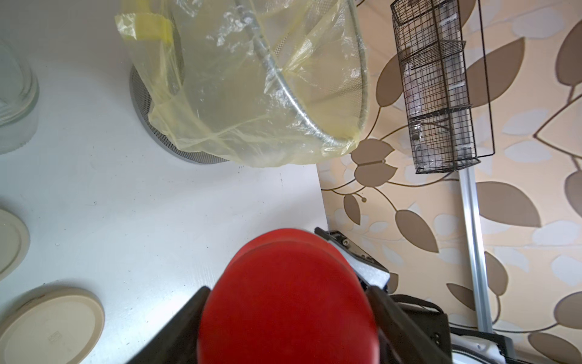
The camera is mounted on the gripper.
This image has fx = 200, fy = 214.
[request] I'd like to know the distance between pixel (165, 49) and pixel (83, 79).
1: 215 mm
2: 443 mm
3: 309 mm
[reply] 1: 215 mm
[request] Give me the depth of pixel (485, 237).
1: 1173 mm
2: 534 mm
[reply] 2: 534 mm
[request] Please determine whether pixel (217, 232) is closer to the camera than pixel (139, 114).
1: No
2: Yes
[reply] 1: No
[request] depth of pixel (124, 142)
1: 543 mm
2: 295 mm
3: 1839 mm
4: 999 mm
[reply] 2: 295 mm
[request] Depth comparison between pixel (83, 79) and pixel (502, 80): which is farther?
1: pixel (502, 80)
2: pixel (83, 79)
[reply] 1: pixel (502, 80)
[request] I want to know how far pixel (165, 49) is from the camera.
1: 100 mm
2: 153 mm
[reply] 2: 153 mm
[request] how far away is pixel (139, 114) from pixel (485, 237)
1: 243 mm
2: 807 mm
3: 1472 mm
4: 443 mm
[reply] 2: 807 mm
[request] Find the distance between pixel (124, 142) and pixel (502, 80).
1: 1297 mm
2: 768 mm
[reply] 2: 768 mm
